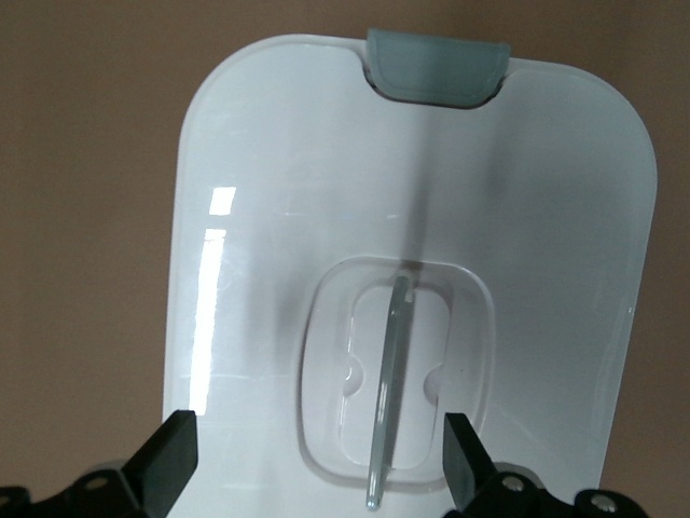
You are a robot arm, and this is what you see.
**Question:** What distance is the grey clip located at (438, 68) from the camera at? [centimetres] No need to be exact. Leave out the unit.
**Answer:** 20

**Question:** Depth to the spot at pixel (288, 200), please. [centimetres] No need to be exact. Leave out the unit.
**Answer:** 21

**Question:** The spot at pixel (414, 330) and the spot at pixel (28, 194): which is further from the camera?
**Answer:** spot at pixel (28, 194)

**Question:** How much farther from the viewer is the spot at pixel (104, 345) than the spot at pixel (598, 105)? [centimetres] No need to be exact. Leave out the unit.
**Answer:** 16

**Question:** Need depth of the spot at pixel (621, 58) from the camera. [centimetres] No need to be exact. Leave out the unit.
**Answer:** 28

**Question:** Let me know the depth of the spot at pixel (630, 282). [centimetres] No need to be exact. Leave out the unit.
**Answer:** 22

**Question:** If I drew a straight line from the spot at pixel (104, 345) to the grey clip located at (438, 68), how long would it be? [centimetres] No need to be exact. Leave out the unit.
**Answer:** 35

